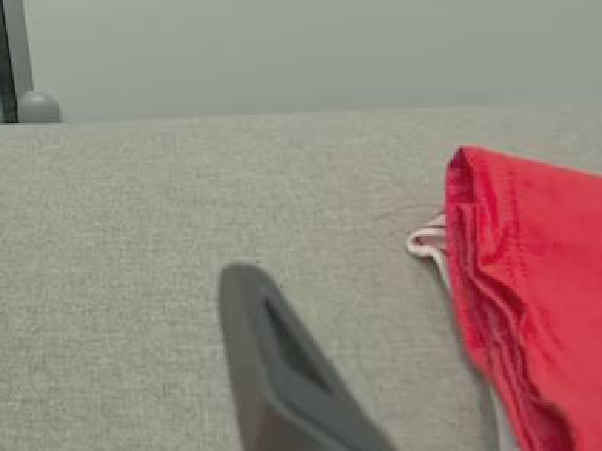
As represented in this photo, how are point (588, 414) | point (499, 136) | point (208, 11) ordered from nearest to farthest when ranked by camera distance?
point (588, 414) → point (499, 136) → point (208, 11)

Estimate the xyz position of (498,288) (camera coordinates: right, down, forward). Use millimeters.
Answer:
(58, 19, 259)

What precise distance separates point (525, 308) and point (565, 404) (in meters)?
0.046

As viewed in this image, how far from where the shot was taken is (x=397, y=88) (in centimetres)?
73.5

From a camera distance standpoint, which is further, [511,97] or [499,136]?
[511,97]

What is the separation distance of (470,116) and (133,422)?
27.8 centimetres

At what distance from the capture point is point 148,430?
0.218 meters

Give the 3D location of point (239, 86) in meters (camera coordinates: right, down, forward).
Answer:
(-0.057, -0.129, 0.711)

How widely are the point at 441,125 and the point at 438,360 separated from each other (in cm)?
18.8

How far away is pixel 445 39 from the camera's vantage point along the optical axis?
715mm

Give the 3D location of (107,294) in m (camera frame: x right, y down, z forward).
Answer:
(-0.068, 0.024, 0.266)

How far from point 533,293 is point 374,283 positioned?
5.2 cm

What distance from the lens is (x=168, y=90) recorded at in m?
0.702

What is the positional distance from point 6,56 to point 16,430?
1.793 ft

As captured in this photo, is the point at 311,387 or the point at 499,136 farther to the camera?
the point at 499,136

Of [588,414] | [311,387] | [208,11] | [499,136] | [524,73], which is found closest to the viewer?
[311,387]

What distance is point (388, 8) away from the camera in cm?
69.0

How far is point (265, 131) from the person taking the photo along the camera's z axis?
402 millimetres

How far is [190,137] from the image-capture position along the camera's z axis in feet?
1.285

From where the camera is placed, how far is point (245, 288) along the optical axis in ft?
0.332

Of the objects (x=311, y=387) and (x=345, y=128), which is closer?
(x=311, y=387)

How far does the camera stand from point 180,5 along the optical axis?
0.658m

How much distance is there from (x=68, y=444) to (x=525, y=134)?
28.5cm
